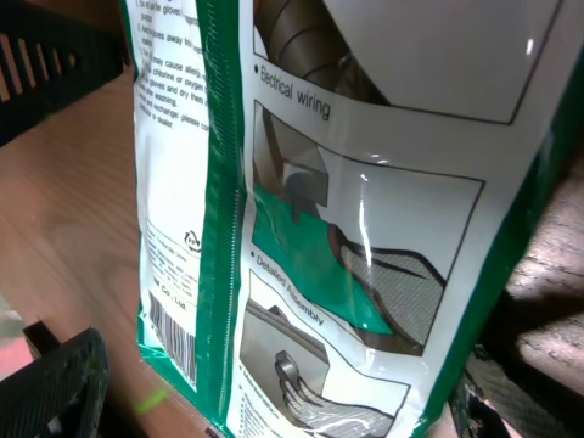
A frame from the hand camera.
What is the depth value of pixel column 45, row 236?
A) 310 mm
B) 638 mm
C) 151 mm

A) 310 mm

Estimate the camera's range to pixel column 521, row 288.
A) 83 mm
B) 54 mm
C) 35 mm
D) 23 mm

A) 83 mm

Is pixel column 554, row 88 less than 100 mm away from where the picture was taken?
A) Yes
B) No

A) Yes

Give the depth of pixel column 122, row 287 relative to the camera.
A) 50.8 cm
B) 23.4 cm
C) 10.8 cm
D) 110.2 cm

B) 23.4 cm

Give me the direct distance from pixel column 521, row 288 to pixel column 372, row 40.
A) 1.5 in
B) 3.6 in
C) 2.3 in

C) 2.3 in

